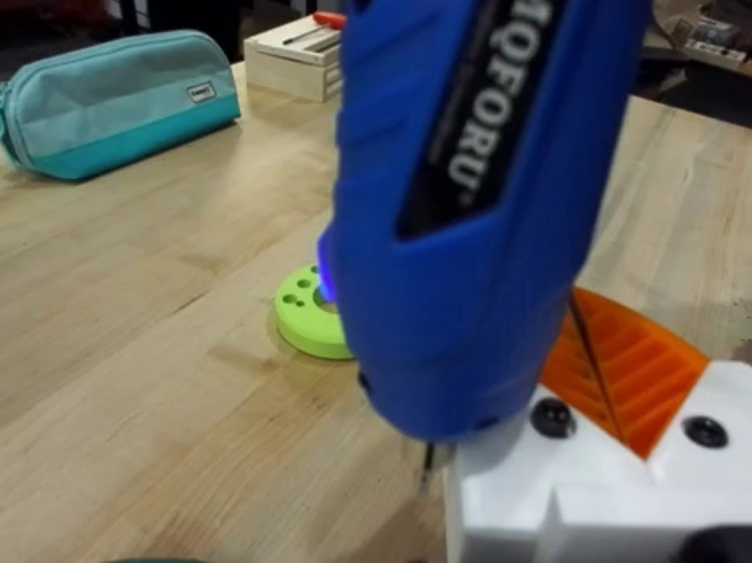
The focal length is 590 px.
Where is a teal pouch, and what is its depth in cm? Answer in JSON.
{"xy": [115, 95], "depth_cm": 52.9}
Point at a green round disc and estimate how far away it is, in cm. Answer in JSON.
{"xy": [306, 312], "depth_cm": 39.2}
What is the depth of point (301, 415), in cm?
35.0
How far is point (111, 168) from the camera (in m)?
0.542
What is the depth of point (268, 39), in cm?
73.1
